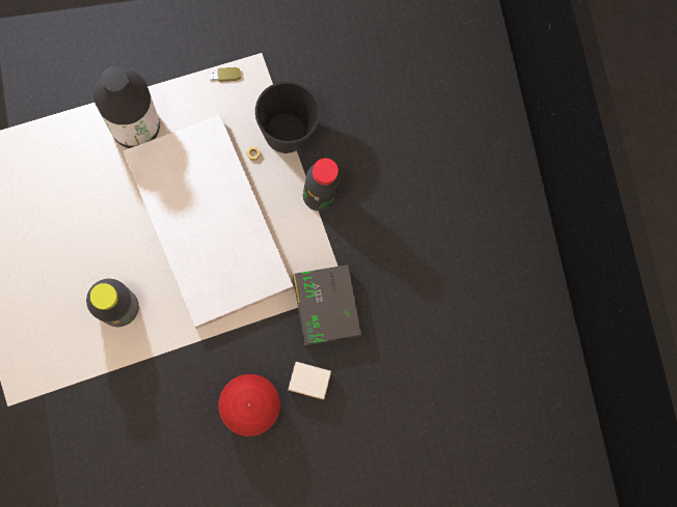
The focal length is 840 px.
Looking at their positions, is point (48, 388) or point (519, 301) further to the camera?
point (519, 301)

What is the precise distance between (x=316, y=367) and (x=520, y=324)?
283 mm

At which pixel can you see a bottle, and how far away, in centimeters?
(321, 185), 102.7 centimeters

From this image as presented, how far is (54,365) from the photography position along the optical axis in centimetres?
106.2

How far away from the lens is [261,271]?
3.551 feet

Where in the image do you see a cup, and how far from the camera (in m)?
(287, 115), 1.146 m

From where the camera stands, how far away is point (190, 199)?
109.1 cm

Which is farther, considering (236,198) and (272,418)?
(236,198)

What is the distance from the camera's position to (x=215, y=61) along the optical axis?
1.155m

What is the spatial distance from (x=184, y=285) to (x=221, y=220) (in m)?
0.097

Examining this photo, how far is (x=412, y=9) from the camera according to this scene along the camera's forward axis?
3.924 feet

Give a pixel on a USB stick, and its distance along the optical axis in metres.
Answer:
(225,74), 1.145 metres

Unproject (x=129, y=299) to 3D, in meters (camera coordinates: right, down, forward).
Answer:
(-0.252, 0.055, 1.010)

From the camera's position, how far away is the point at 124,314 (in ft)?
3.315

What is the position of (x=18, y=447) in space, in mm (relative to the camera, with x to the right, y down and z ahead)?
(-647, 392, 1690)

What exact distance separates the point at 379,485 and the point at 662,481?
338 mm

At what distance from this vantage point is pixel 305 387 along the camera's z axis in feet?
3.482

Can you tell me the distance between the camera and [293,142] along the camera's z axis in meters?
1.058

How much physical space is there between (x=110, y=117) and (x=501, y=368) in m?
0.592
